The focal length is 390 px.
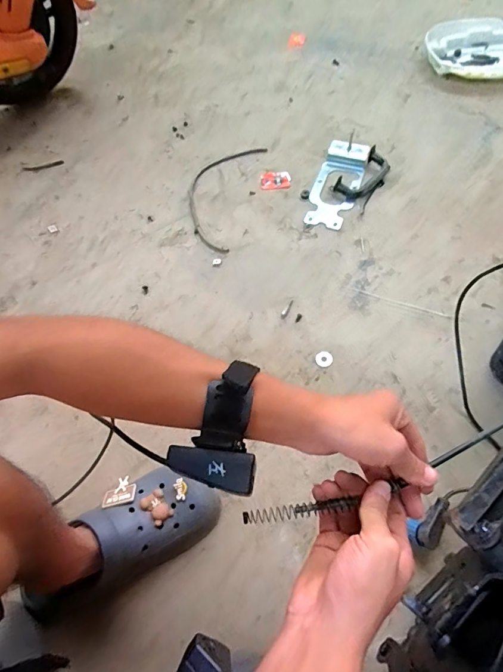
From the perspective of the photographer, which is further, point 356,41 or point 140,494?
point 356,41

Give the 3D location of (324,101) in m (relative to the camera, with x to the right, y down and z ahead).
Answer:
(0.199, -0.640, 1.058)

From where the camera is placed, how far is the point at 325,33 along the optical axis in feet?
4.094

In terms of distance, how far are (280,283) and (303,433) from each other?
1.584 ft

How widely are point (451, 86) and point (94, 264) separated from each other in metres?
1.065

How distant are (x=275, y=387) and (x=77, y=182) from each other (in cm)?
86.3

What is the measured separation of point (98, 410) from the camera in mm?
316

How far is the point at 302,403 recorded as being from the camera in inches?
12.14

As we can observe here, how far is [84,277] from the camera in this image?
2.667 ft

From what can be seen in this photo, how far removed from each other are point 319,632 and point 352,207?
2.568 ft

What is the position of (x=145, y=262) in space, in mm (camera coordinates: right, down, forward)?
(-221, -153, 811)

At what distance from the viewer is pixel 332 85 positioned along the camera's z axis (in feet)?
3.597

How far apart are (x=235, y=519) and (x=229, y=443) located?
30.2 cm

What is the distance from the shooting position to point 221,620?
0.497m

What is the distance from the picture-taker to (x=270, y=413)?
0.304 meters

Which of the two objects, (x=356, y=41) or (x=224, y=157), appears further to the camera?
(x=356, y=41)

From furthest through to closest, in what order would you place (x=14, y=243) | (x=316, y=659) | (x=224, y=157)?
(x=224, y=157) → (x=14, y=243) → (x=316, y=659)

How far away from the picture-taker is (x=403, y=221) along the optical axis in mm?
833

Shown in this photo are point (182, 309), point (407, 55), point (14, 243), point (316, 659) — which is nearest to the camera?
point (316, 659)

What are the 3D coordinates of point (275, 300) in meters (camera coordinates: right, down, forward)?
(0.046, -0.068, 0.744)

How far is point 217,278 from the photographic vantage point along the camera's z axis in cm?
77.9

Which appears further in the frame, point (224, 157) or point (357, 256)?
point (224, 157)

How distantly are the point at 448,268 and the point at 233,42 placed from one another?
40.08 inches
